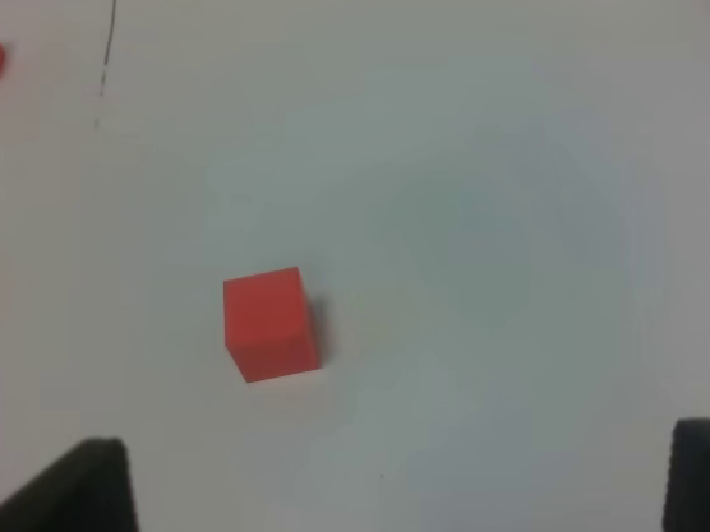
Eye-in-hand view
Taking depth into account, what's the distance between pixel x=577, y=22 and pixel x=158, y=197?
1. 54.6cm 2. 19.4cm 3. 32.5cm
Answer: 3
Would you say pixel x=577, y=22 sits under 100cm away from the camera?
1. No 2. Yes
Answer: 2
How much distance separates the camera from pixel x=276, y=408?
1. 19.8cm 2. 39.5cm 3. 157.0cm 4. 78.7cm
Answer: 2
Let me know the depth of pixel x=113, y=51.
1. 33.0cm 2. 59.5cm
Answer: 2
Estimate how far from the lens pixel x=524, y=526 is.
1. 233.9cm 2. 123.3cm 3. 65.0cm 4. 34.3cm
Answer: 4
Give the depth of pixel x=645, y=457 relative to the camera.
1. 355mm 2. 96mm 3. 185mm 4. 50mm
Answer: 1
